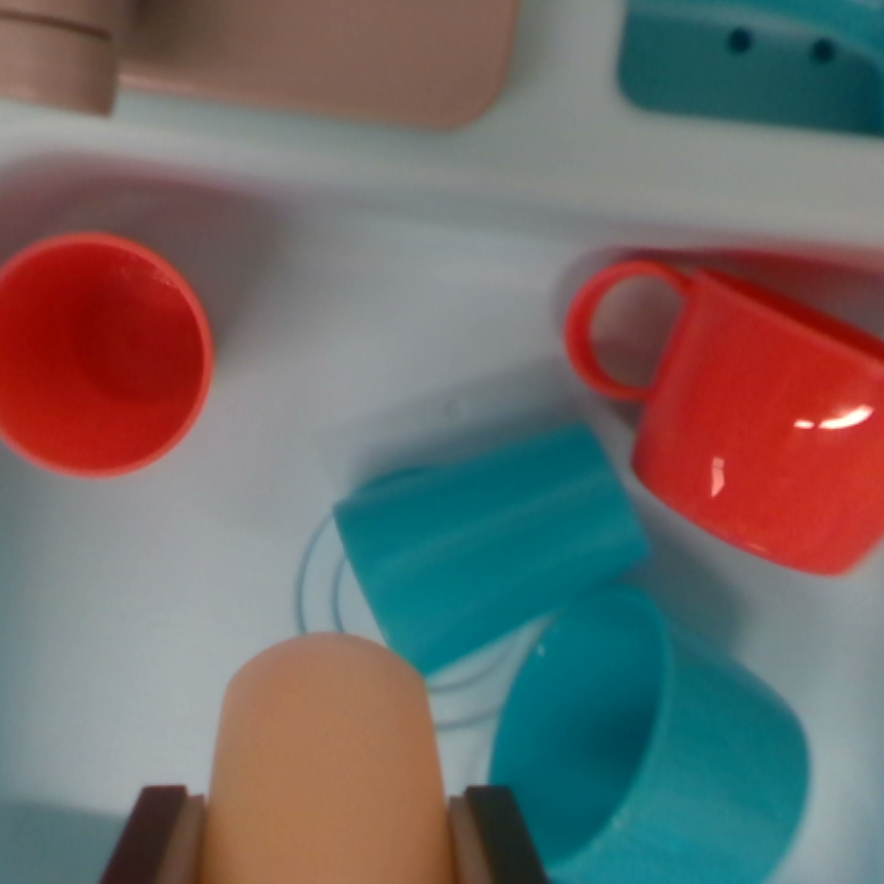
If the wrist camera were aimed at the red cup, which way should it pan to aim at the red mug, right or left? right
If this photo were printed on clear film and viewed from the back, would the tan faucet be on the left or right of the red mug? right
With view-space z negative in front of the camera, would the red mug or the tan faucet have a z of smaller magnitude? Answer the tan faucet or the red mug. the tan faucet
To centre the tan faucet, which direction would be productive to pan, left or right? left
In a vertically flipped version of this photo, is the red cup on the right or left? left
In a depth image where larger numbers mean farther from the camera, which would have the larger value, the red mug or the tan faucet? the red mug
